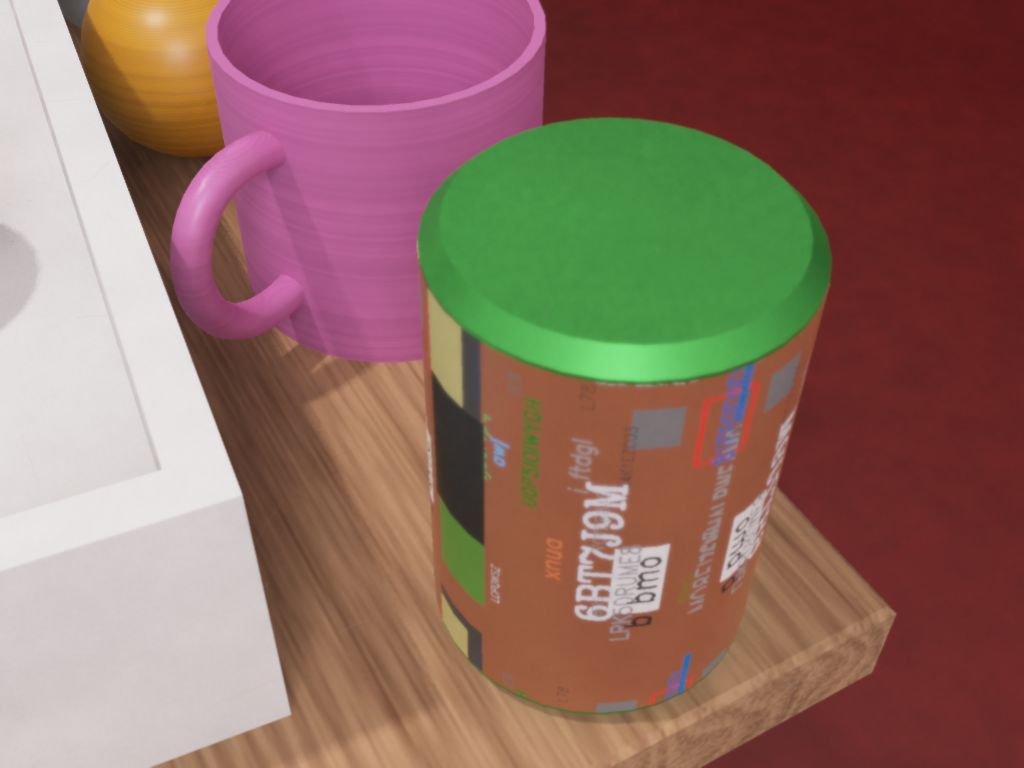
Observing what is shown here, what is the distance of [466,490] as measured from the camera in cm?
22.7

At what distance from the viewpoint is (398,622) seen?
0.924ft

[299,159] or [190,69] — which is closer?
[299,159]

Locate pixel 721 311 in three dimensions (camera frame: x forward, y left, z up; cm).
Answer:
(19.5, -3.4, 1.2)

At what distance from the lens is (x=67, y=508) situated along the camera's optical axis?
209mm

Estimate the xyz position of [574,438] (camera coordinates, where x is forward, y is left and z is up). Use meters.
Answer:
(0.200, -0.010, -0.009)

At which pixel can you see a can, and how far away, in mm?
[609, 400], 192 mm

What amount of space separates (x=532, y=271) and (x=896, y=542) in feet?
3.765

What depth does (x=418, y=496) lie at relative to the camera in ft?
1.014

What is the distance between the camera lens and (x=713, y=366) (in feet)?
0.626

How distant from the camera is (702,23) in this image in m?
2.053

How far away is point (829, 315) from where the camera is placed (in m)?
1.517

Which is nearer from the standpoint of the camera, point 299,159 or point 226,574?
point 226,574

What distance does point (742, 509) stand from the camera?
0.739 feet

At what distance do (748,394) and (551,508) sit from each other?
4.1 cm

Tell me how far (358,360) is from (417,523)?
0.206 feet

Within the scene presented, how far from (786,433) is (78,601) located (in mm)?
132

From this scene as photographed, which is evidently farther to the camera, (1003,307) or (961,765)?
(1003,307)
